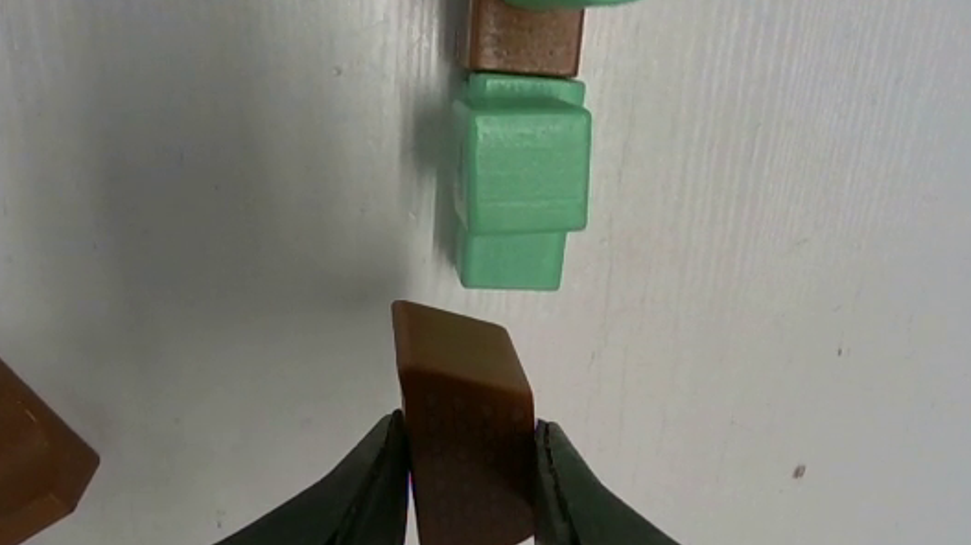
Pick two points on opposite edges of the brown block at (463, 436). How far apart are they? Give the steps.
Actual size ≈ 2.3 cm
Opposite edges: (410, 443), (533, 427)
Size in pixels = √((533 − 410)² + (443 − 427)²) = 124 px
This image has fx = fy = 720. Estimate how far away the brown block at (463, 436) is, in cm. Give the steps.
Depth = focal length × actual size ÷ size in pixels = 720 × 2.3 ÷ 124 = 13.4 cm
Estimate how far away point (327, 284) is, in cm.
23.1
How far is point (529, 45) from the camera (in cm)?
18.5
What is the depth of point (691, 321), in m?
0.264
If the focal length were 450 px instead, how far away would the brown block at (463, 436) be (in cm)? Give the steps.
Depth = focal length × actual size ÷ size in pixels = 450 × 2.3 ÷ 124 = 8.3 cm
